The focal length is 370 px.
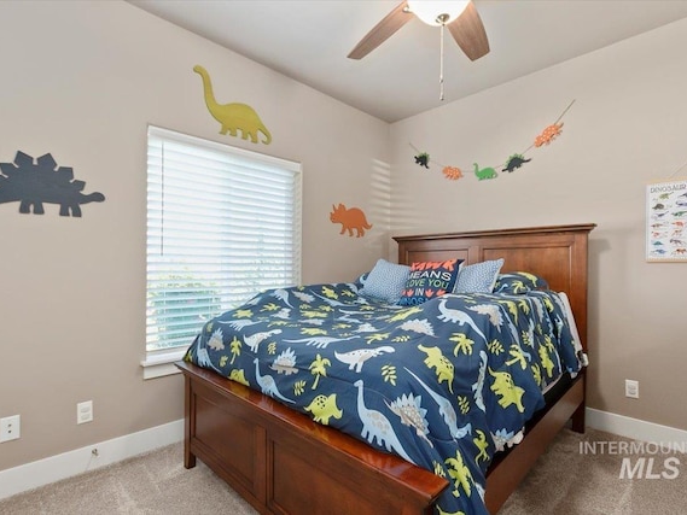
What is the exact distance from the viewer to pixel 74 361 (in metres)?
1.99

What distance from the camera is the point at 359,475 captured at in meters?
1.10

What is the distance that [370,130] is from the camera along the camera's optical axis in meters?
3.76

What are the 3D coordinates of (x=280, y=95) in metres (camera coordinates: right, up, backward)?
(-0.51, 1.31, -2.97)

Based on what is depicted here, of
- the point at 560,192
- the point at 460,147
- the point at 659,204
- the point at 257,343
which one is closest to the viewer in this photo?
the point at 257,343

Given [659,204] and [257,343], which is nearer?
[257,343]

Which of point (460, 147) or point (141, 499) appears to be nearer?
point (141, 499)

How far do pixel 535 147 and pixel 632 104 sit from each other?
0.63 metres

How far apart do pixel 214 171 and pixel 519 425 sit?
237 cm

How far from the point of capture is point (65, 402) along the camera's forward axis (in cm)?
196

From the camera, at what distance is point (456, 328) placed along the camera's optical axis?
4.33 ft

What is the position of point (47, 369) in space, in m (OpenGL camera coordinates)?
(-1.55, -0.59, -1.91)

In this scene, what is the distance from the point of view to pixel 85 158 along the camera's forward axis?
2.03m

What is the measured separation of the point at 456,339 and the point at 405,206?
2.66m

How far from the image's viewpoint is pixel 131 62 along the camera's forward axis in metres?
2.19

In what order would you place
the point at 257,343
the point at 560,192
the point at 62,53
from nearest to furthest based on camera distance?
the point at 257,343 < the point at 62,53 < the point at 560,192

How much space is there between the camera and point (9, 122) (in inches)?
71.1

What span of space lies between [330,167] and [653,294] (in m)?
2.59

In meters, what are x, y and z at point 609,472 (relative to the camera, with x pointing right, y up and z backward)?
(1.44, -1.17, -2.00)

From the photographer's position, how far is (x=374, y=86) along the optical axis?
3.16m

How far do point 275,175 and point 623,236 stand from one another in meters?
2.56

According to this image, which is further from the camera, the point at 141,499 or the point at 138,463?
the point at 138,463

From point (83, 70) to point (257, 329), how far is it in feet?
5.75
